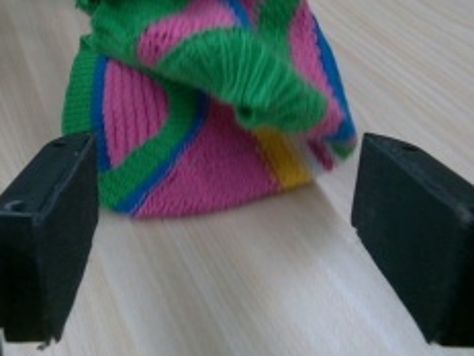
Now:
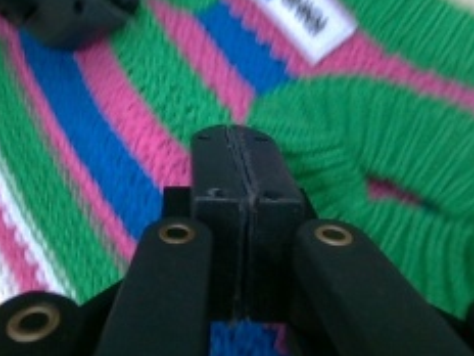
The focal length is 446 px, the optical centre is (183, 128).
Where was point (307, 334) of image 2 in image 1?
on the gripper
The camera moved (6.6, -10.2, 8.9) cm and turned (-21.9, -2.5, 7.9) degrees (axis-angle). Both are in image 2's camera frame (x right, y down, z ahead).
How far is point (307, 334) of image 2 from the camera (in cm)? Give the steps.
Match in image 1: it moves with the camera, so can't triangulate
Estimated depth ≈ 6.8 cm
